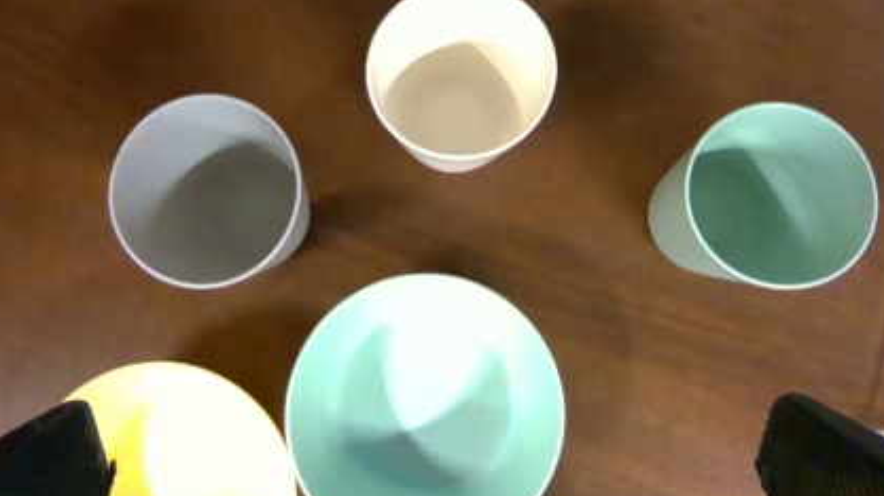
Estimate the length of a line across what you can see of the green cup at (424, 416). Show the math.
Physical size ≈ 12.0 cm
Endpoints: (287, 416), (562, 416)
Size in the image = 562 - 287 = 275 px
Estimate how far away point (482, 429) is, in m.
0.337
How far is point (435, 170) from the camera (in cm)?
36.1
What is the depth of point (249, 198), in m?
0.356
